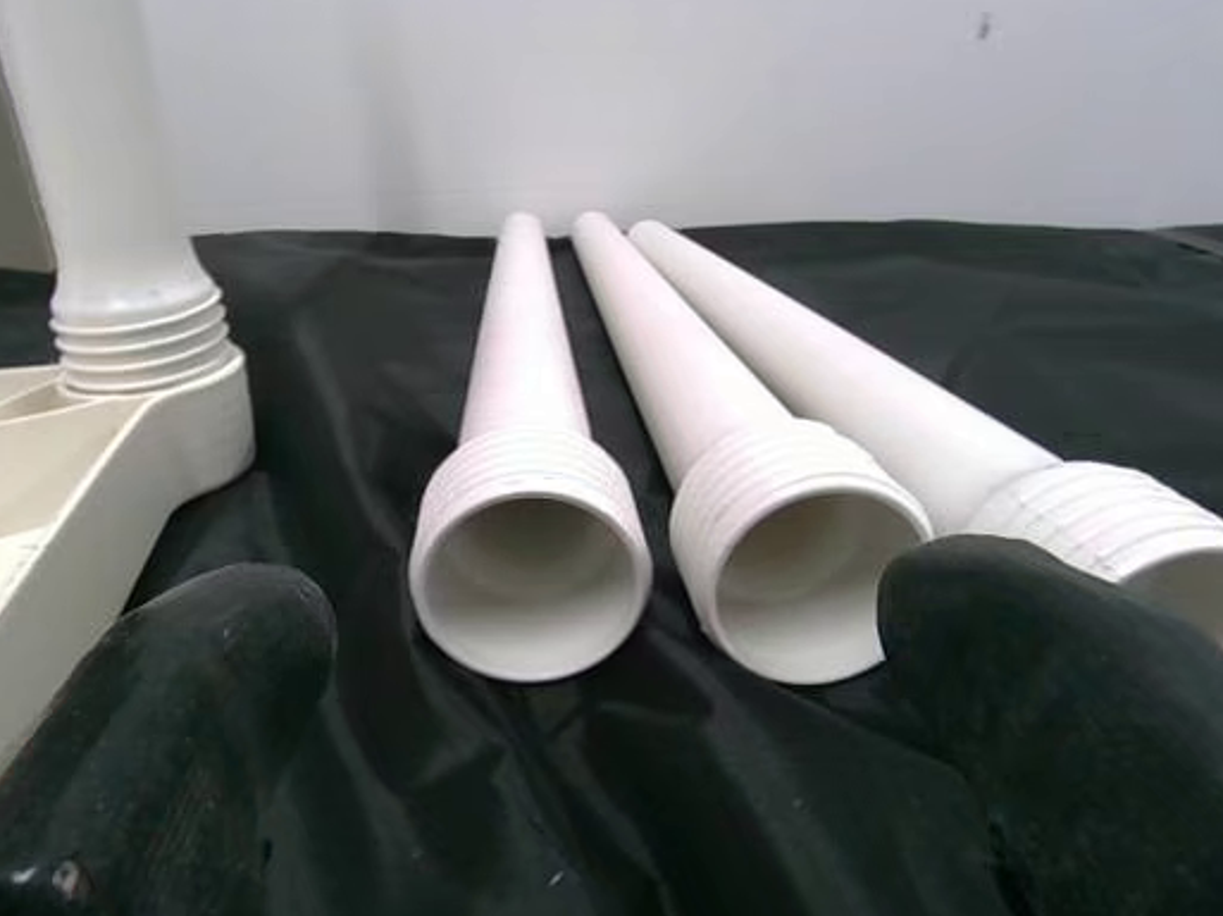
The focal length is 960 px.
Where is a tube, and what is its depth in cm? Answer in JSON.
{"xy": [797, 609], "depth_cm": 22.8}
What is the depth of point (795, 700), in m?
0.203
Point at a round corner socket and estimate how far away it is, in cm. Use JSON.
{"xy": [806, 490], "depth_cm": 19.4}
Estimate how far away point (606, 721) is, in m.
0.204
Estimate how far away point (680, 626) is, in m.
0.224
